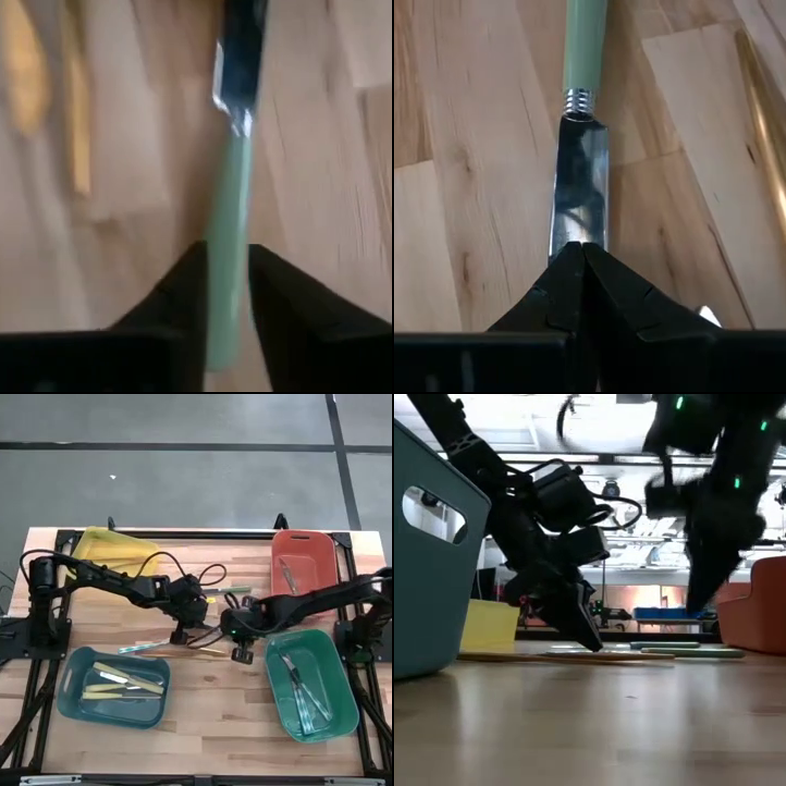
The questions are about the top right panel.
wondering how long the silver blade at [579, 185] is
It's 3.8 centimetres long.
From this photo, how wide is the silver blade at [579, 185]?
Probably around 1.6 centimetres.
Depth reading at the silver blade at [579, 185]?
10.8 centimetres from the camera.
